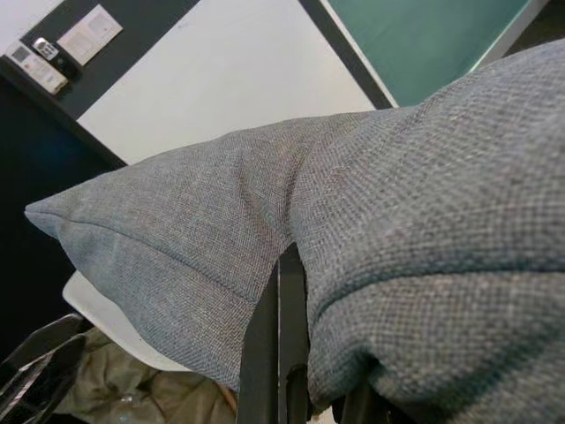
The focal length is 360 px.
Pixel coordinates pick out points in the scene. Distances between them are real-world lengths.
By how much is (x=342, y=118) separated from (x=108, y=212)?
3.86 inches

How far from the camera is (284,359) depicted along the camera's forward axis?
0.07 metres

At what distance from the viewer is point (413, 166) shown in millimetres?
67

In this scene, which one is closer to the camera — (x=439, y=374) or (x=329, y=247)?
(x=439, y=374)

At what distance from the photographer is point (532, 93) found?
0.06 meters

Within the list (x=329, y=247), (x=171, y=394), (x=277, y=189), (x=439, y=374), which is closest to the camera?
(x=439, y=374)

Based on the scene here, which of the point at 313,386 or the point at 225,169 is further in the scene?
the point at 225,169

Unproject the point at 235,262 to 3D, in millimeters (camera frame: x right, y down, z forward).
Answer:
(-15, 18, 114)

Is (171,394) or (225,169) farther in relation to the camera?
(171,394)

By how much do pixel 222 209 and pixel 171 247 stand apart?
2.1 cm

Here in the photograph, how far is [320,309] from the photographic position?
0.07 metres

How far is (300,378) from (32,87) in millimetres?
1050

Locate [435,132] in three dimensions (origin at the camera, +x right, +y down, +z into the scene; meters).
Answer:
(0.029, -0.014, 0.068)

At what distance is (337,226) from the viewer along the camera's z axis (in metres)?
0.08

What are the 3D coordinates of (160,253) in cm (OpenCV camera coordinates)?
(-4.2, 1.6, 12.3)

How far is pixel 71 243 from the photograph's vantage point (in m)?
0.16

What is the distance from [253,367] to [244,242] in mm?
51

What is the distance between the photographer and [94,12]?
2.892 feet

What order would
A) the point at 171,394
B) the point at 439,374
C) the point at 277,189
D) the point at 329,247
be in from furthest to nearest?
the point at 171,394 → the point at 277,189 → the point at 329,247 → the point at 439,374

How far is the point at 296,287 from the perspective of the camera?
0.08 metres

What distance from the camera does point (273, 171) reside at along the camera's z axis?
12.6 cm

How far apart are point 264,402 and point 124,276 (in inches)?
3.58
